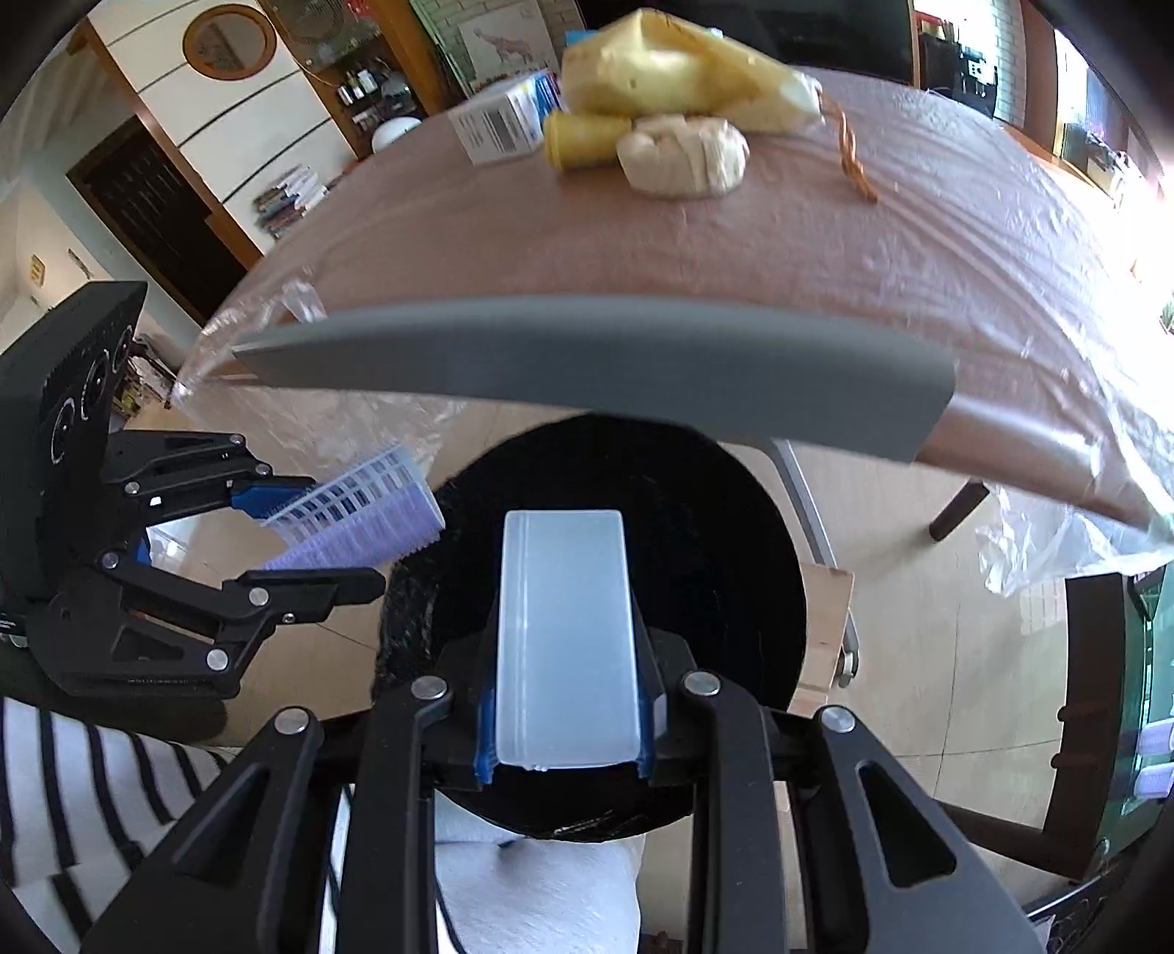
To pick up the translucent white plastic case located at (563, 630), how wide is it across in millimetres? A rough figure will do. ~27 mm
